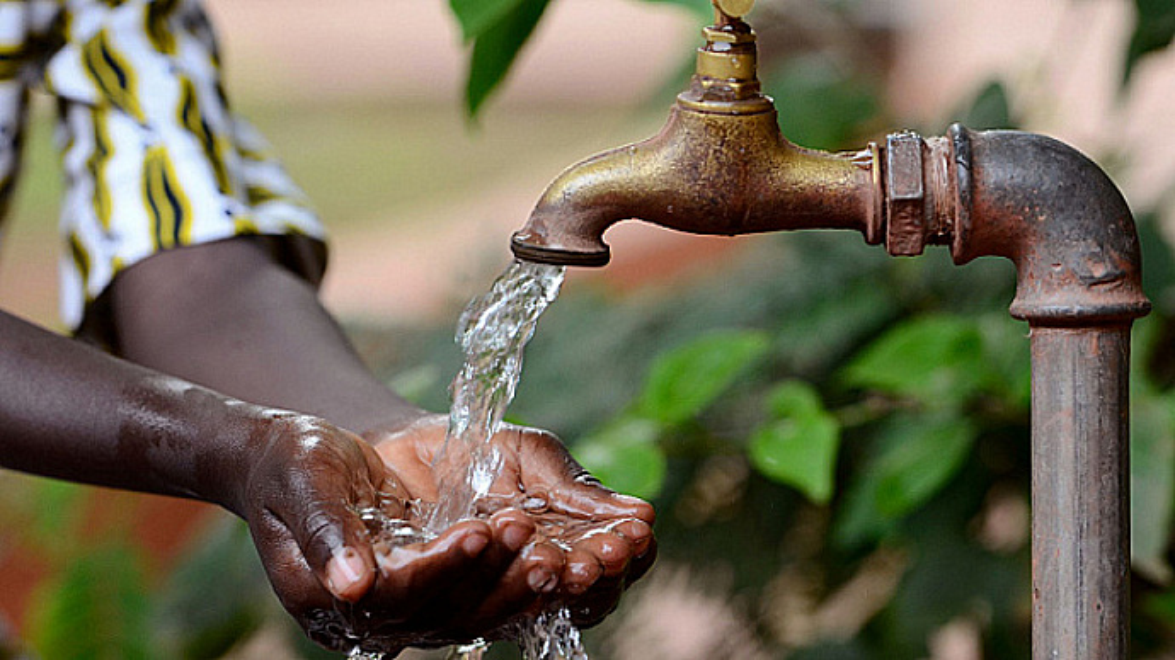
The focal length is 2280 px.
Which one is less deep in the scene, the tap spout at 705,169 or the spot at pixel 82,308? Looks like the tap spout at 705,169.
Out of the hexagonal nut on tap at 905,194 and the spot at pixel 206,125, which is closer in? Closer: the hexagonal nut on tap at 905,194
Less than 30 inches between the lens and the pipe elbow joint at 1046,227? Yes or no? Yes
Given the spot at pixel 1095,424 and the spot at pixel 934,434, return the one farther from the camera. The spot at pixel 934,434 is further.
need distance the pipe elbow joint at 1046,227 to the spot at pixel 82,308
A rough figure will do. My estimate is 11 inches.
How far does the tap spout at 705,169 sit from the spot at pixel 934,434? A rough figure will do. Looks like 11 inches.
